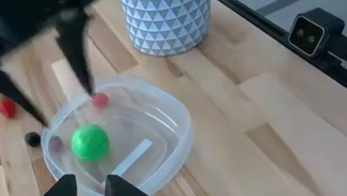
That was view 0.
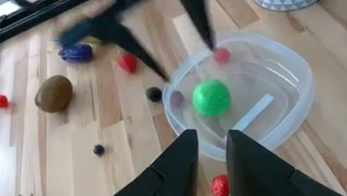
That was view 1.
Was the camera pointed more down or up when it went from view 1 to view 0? up
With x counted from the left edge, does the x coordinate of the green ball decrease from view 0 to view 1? no
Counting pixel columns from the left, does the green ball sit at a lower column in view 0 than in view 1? yes
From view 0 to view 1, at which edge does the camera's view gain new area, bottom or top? bottom
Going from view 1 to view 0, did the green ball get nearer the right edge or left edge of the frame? left edge
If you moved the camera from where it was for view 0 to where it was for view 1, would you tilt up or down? down
